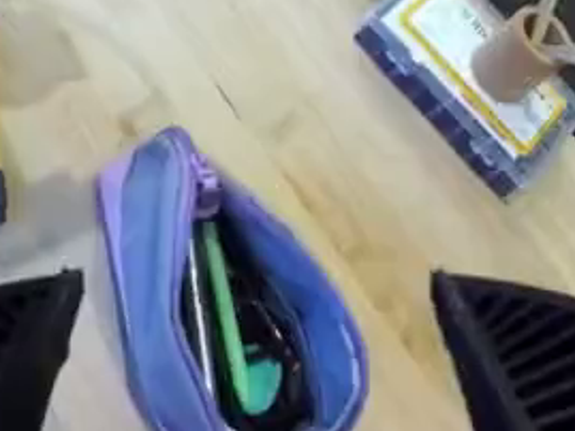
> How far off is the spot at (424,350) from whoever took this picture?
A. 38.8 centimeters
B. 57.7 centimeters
B
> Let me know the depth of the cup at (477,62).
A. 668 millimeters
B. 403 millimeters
A
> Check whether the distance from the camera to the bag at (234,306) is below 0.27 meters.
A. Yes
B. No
B
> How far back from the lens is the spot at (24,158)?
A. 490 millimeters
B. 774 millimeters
A
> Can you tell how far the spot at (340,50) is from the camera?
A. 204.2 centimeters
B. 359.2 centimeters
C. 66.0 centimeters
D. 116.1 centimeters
C
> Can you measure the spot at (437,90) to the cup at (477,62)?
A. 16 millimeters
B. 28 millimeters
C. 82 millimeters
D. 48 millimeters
D
